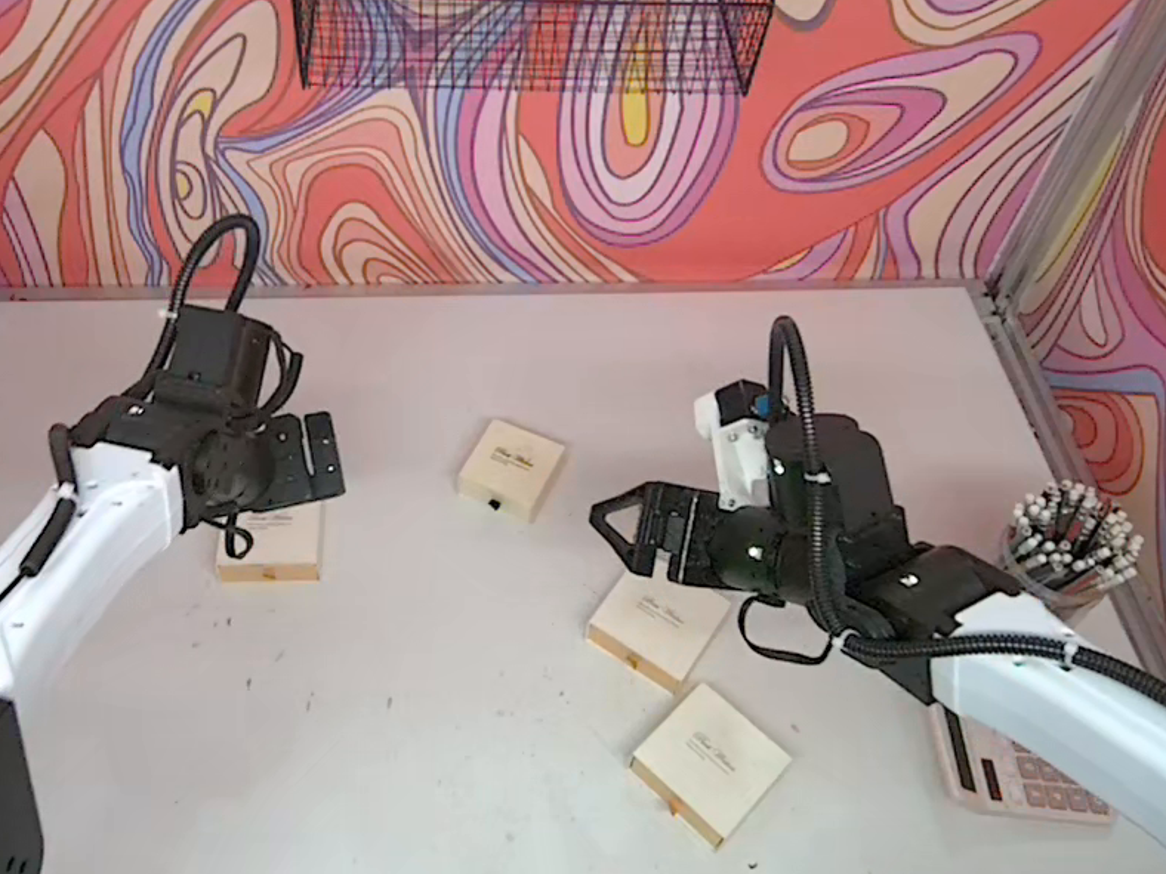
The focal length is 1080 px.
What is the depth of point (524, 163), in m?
1.141
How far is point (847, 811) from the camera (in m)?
0.863
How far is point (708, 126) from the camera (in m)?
1.114
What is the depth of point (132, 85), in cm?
106.5
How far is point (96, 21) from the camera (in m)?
1.008
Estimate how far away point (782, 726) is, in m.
0.900
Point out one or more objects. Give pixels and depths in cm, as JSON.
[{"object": "small cream jewelry box", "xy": [508, 469], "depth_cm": 102.8}, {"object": "cream jewelry box front", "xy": [708, 760], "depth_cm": 85.3}]
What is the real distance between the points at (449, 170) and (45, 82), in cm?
41.1
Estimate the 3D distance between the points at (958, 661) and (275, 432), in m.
0.470
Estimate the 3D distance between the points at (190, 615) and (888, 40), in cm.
84.6
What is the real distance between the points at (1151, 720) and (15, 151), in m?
1.059
